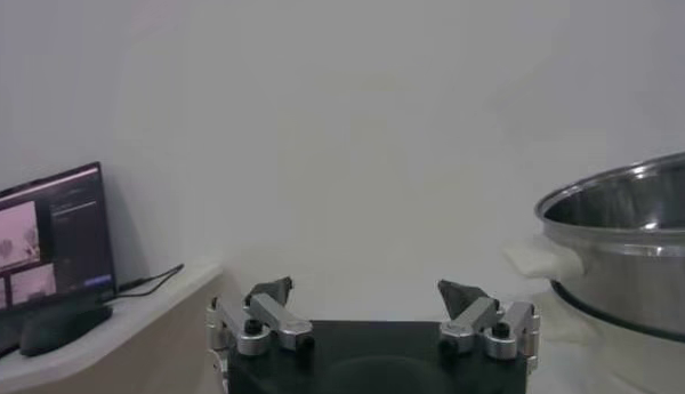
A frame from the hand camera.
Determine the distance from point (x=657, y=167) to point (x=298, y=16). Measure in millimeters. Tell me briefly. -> I get 586 mm.
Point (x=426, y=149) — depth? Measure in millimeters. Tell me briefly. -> Roughly 658 mm from the viewpoint.
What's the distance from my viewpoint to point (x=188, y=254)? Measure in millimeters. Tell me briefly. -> Roughly 750 mm.
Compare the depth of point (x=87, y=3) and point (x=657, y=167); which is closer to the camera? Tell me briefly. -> Point (x=657, y=167), I think.
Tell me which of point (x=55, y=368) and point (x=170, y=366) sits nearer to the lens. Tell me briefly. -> It looks like point (x=55, y=368) is nearer.
